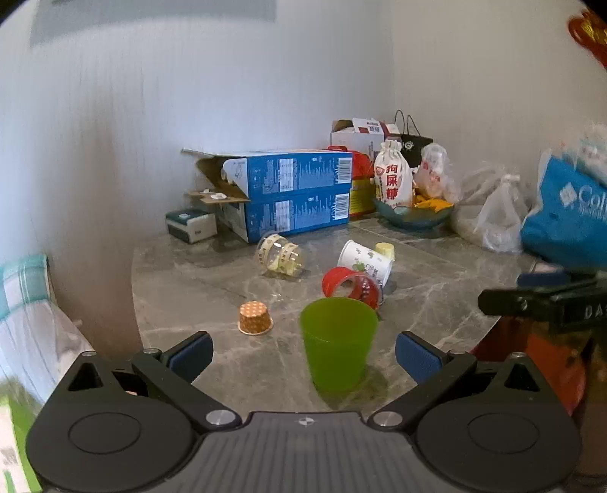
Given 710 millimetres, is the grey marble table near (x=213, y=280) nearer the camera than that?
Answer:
yes
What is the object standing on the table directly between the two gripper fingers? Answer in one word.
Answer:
Cup
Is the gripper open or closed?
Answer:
The gripper is open.
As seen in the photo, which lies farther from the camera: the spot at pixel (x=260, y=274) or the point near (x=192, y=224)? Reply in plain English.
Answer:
Of the spot at pixel (x=260, y=274) and the point near (x=192, y=224), the one farther from the camera is the point near (x=192, y=224).
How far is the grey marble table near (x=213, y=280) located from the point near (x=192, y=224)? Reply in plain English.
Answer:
Straight-line distance, the grey marble table near (x=213, y=280) to the point near (x=192, y=224): 235 millimetres.
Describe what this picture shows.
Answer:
A gripper faces a grey marble-look table holding several cups, blue cardboard boxes, plastic bags and other household items against a pale wall.
